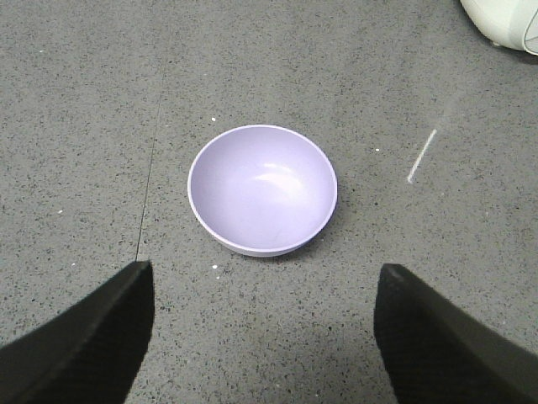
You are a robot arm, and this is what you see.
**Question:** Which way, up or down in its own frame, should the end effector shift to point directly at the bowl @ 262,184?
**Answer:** down

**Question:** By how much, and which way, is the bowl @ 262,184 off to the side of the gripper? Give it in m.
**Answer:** left 0.003

